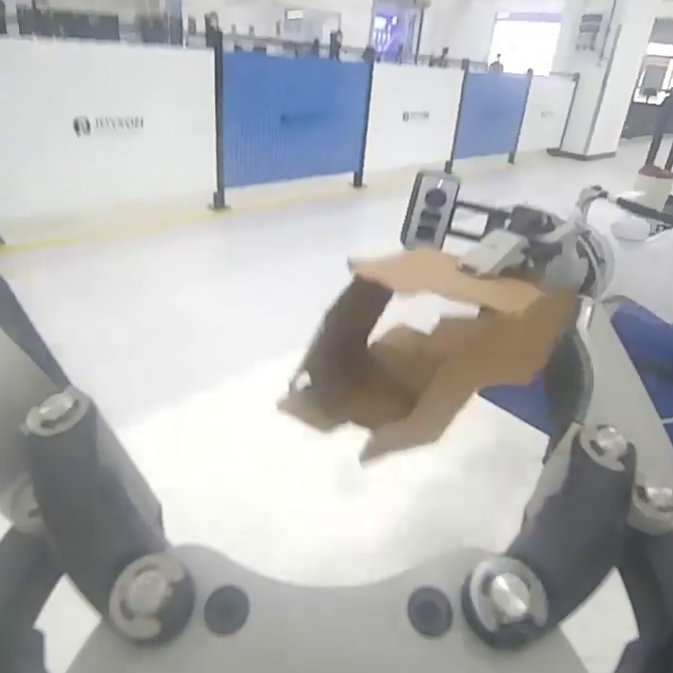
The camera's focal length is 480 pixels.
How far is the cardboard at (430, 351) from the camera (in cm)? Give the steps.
True size ≈ 10.4 cm
Endpoints: (377, 456), (470, 275)
Size in pixels = sqrt((470 - 377)^2 + (456 - 275)^2) = 203 px
Depth = focal length * true size / size in pixels = 480 * 10.4 / 203 = 24.6 cm
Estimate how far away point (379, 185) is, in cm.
451.9
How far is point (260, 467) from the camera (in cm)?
55.7
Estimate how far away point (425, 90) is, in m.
4.410
